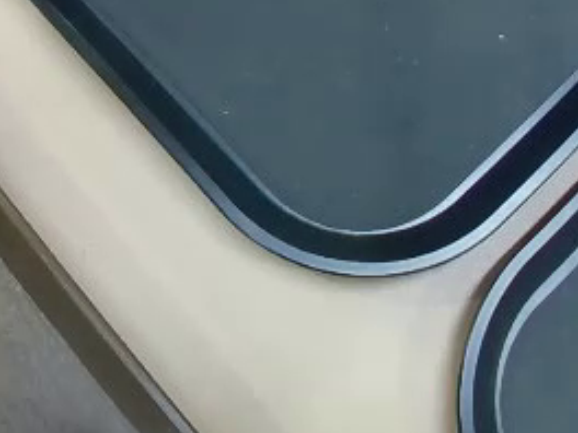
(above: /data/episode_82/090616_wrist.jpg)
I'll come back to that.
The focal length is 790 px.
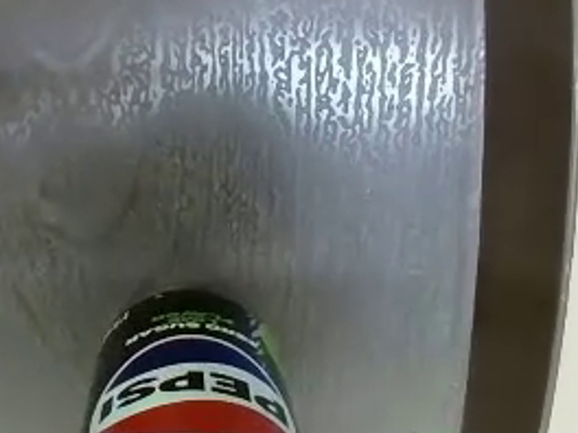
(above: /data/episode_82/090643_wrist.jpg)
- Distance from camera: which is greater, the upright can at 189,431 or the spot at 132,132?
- Between the spot at 132,132 and the upright can at 189,431, the one that lies farther from the camera is the spot at 132,132.
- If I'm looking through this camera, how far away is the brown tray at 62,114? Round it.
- The camera sees the brown tray at 62,114 at a depth of 8 in.
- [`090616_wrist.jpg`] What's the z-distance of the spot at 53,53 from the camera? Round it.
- From where the picture was taken, the spot at 53,53 is about 10 in away.
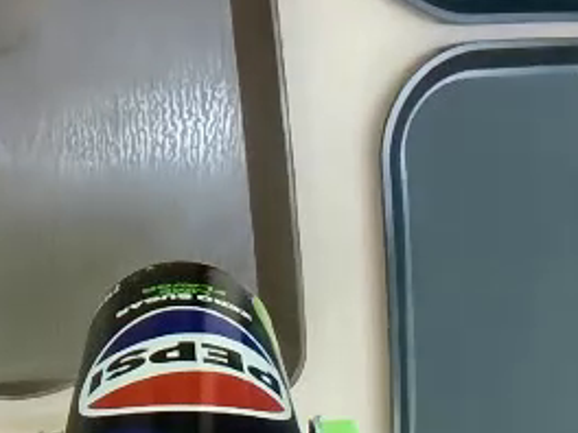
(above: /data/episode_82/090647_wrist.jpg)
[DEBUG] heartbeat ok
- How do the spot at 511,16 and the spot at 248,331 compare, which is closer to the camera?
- In the depth comparison of the spot at 511,16 and the spot at 248,331, the closer one is the spot at 248,331.
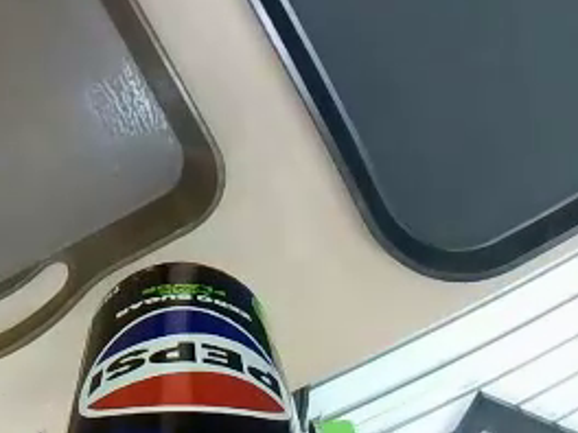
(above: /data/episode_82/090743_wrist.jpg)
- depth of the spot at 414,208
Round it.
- The spot at 414,208 sits 16 in from the camera.
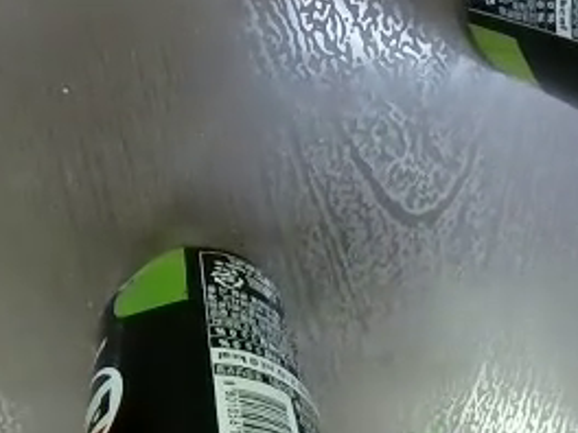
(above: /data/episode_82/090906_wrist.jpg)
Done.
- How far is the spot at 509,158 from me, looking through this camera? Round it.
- The scene depth at the spot at 509,158 is 9 in.
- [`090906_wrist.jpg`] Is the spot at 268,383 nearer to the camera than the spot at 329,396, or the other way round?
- From the camera's viewpoint, the closer of the spot at 329,396 and the spot at 268,383 is the spot at 268,383.
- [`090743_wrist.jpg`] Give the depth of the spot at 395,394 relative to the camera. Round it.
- The spot at 395,394 has a depth from the camera of 23 in.
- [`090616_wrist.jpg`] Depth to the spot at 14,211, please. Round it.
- Seen from the camera, the spot at 14,211 lies at a depth of 9 in.
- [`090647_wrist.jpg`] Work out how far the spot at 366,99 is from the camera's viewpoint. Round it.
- The distance between the lens and the spot at 366,99 is 16 in.
